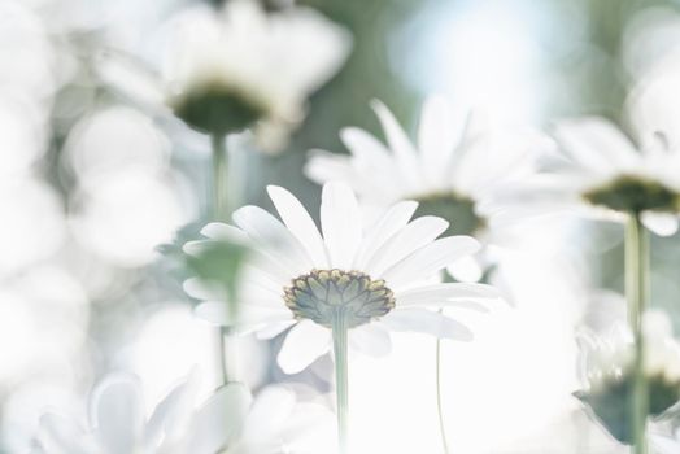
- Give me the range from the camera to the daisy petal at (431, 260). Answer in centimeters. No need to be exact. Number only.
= 28
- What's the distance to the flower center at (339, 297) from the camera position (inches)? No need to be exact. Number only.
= 11
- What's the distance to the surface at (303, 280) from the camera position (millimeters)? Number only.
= 283
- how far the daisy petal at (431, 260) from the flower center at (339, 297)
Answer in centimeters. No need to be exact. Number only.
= 2
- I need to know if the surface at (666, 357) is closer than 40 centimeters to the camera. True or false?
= True.
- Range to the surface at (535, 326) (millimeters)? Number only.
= 374
